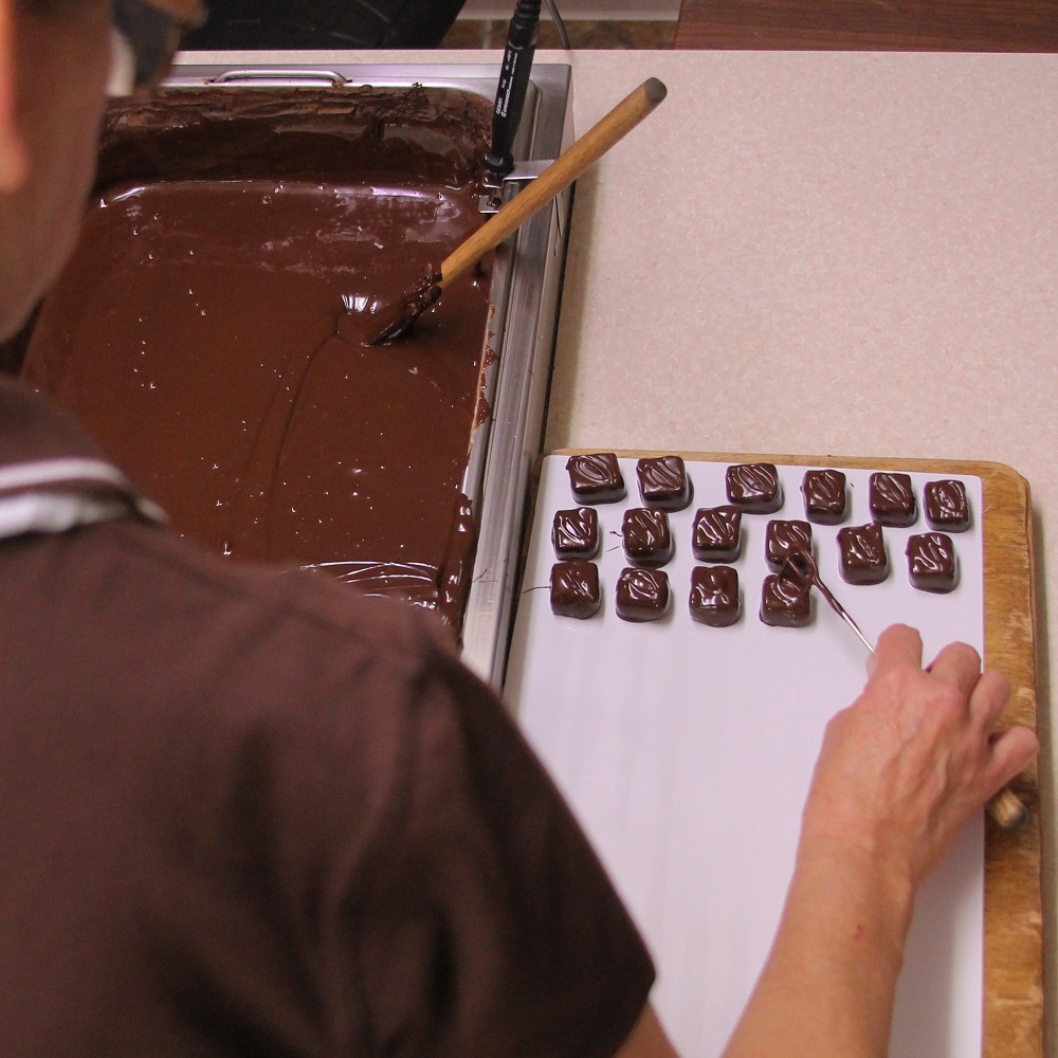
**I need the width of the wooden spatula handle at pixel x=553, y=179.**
1.3 centimeters

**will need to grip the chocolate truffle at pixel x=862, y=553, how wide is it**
2.3 centimeters

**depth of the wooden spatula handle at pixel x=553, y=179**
81.0 centimeters

